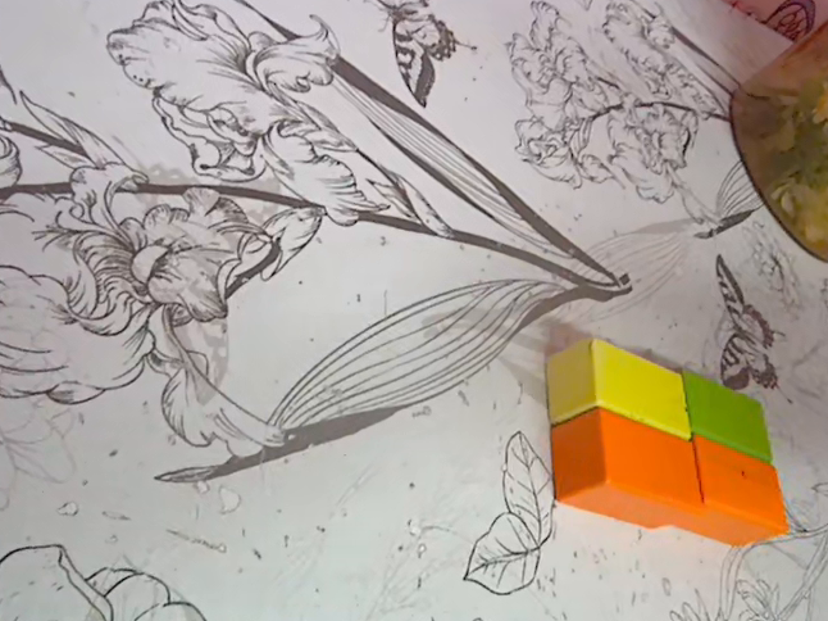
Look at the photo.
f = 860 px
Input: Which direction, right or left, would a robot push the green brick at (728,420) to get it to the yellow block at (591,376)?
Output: Left.
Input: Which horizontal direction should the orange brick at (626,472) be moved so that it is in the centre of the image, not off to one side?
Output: Left.
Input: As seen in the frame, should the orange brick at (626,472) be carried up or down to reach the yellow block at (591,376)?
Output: Up.
